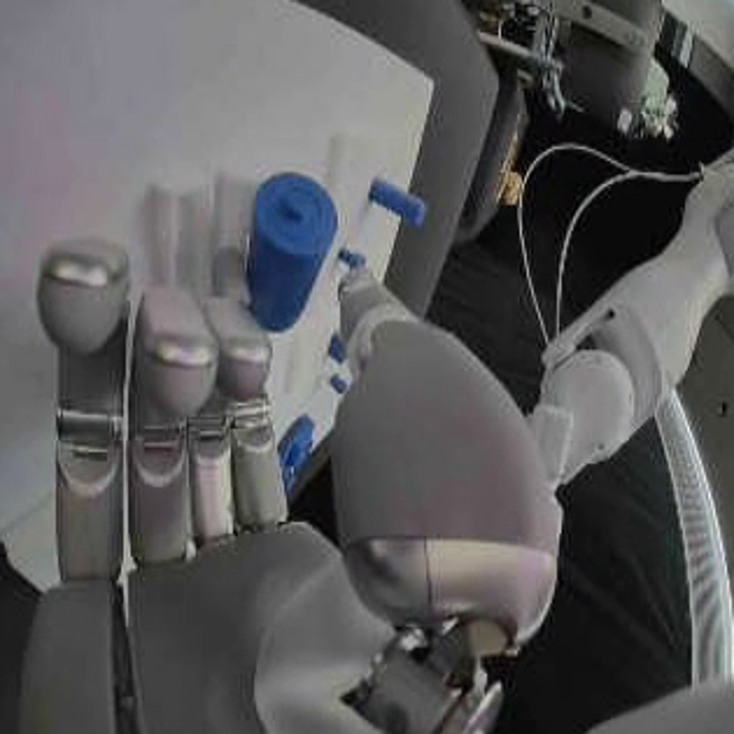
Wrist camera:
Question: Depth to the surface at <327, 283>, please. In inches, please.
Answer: 9.1 in

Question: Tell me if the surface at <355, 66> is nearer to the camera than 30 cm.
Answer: yes

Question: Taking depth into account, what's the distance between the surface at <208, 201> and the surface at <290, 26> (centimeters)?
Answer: 7.5 cm

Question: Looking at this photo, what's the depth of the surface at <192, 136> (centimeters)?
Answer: 9.1 cm

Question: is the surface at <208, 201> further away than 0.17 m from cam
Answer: no

